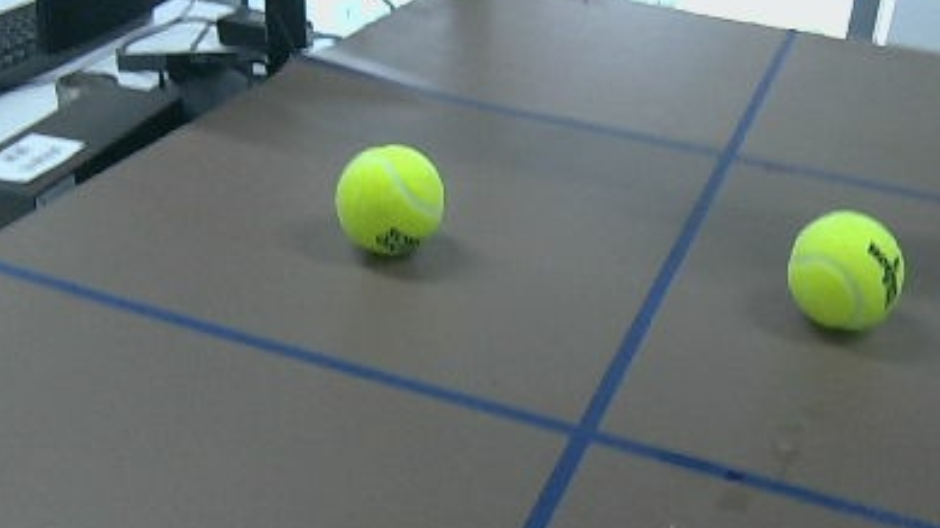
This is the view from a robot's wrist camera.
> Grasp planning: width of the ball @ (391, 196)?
approximately 72 mm
